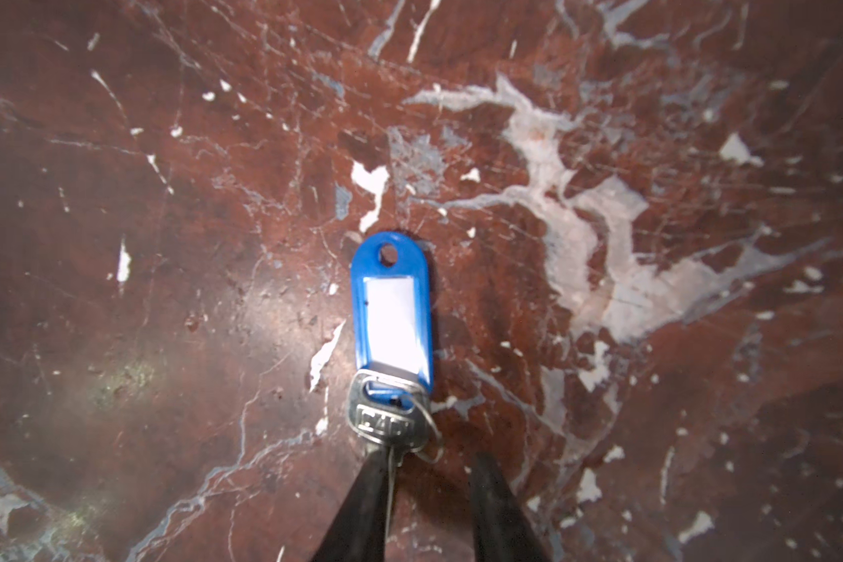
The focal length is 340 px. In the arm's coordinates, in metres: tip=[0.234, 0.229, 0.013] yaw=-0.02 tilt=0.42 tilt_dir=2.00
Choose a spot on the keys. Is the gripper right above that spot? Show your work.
Keys: pixel (392, 309)
Where the gripper would land: (425, 455)
Gap right in the picture ≈ -0.009 m
Gap up in the picture ≈ 0.042 m
Picture right, in the arm's axes = (cos(yaw), sin(yaw)) = (cos(-0.02), sin(-0.02)) = (1.000, -0.020)
Picture up, in the arm's axes = (-sin(yaw), cos(yaw)) = (0.020, 1.000)
Move = gap right · picture right + gap up · picture up = -0.009 · (1.000, -0.020) + 0.042 · (0.020, 1.000) = (-0.008, 0.042) m
New position = tip + move = (0.234, 0.229) + (-0.008, 0.042) = (0.226, 0.271) m
Distance to move = √((-0.008)² + 0.042²) = 0.043 m
Lined up (within 0.02 m)? 0.043 ≥ 0.02, so no
